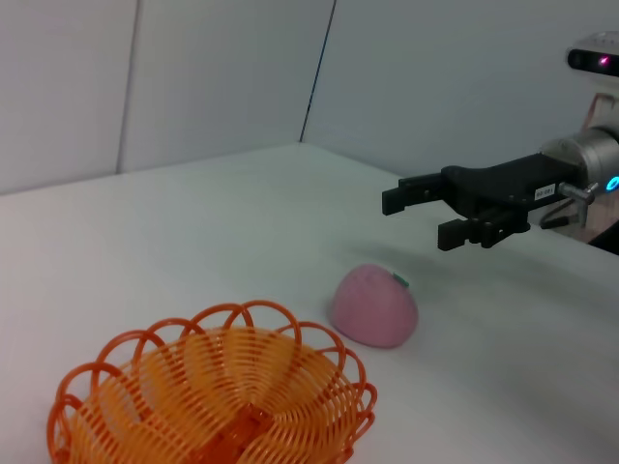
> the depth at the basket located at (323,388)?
approximately 31.4 centimeters
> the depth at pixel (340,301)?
approximately 41.1 centimeters
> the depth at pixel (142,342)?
approximately 30.4 centimeters
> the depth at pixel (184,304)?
approximately 40.0 centimeters
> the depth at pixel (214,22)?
approximately 61.4 centimeters
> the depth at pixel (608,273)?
approximately 66.3 centimeters
